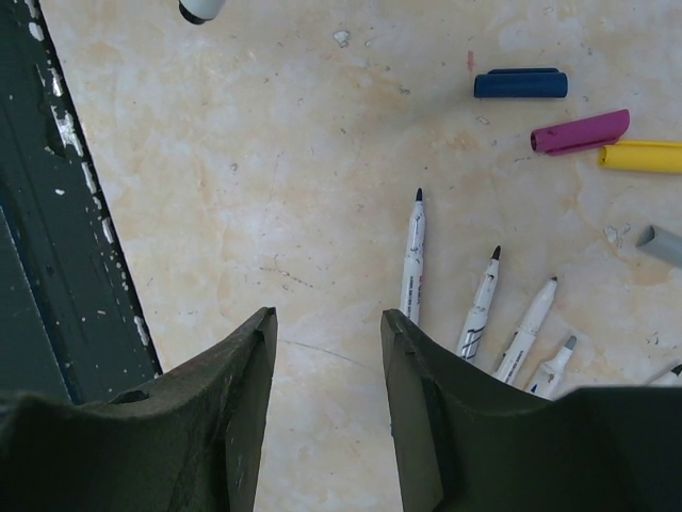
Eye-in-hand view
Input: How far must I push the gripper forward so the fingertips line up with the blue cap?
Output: 10.9 cm
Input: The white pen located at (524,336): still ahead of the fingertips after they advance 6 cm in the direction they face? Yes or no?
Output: No
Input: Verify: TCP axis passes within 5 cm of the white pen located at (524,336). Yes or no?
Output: No
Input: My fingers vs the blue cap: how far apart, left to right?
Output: Right by 10.0 cm
